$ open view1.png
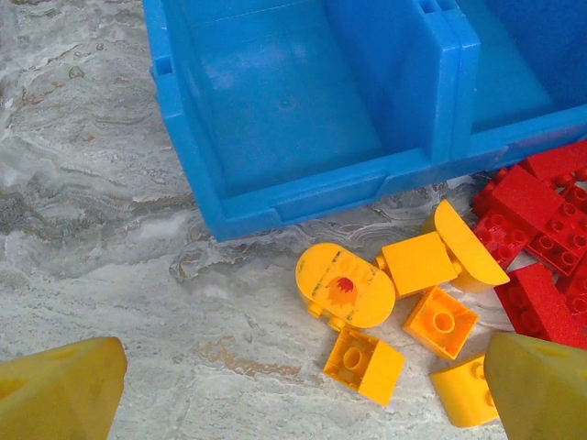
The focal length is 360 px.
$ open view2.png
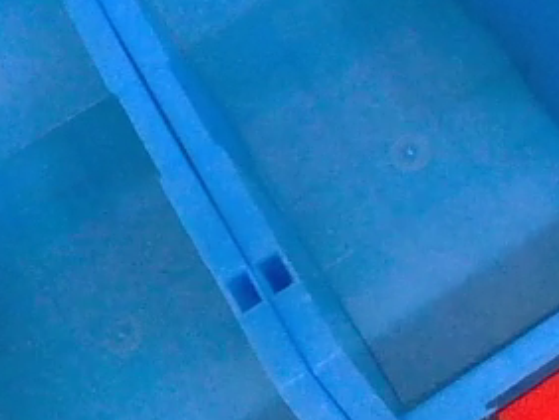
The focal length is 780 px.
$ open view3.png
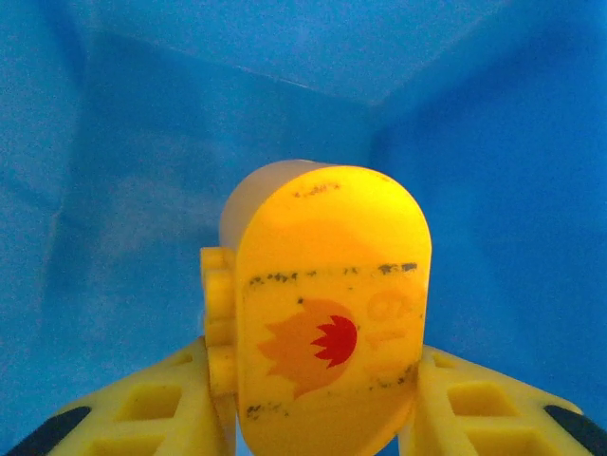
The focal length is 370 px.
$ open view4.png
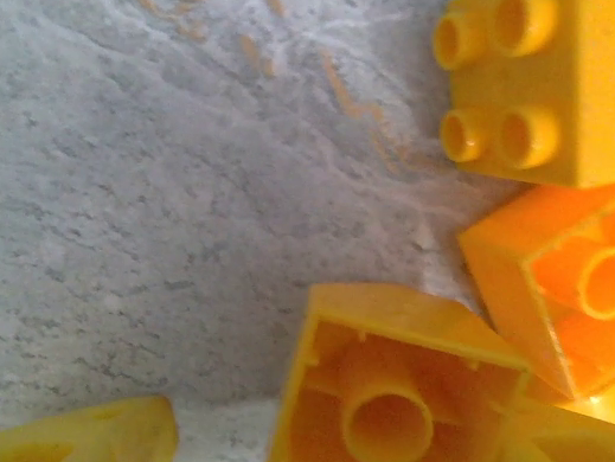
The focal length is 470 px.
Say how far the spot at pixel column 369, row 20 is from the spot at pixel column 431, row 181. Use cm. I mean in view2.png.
Roughly 8.8 centimeters.

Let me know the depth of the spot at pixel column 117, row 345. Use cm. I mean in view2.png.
It's 35.6 centimeters away.

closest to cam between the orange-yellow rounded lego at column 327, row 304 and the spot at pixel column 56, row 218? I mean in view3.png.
The orange-yellow rounded lego at column 327, row 304, I think.

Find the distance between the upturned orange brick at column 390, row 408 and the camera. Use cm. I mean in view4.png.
Maybe 8.1 centimeters.

